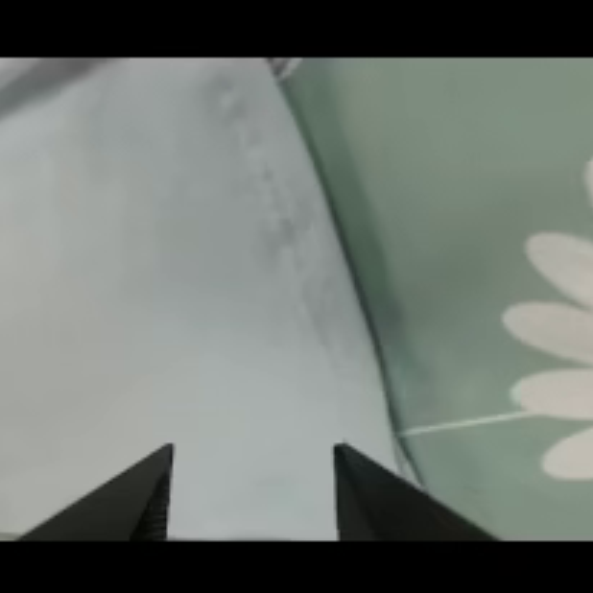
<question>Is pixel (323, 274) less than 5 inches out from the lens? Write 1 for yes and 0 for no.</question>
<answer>0</answer>
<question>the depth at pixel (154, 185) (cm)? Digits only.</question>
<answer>23.9</answer>
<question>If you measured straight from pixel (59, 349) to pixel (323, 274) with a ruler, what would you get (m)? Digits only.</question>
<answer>0.149</answer>
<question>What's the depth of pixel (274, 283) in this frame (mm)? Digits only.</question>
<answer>224</answer>
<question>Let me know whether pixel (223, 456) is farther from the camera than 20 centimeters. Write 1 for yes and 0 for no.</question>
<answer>1</answer>
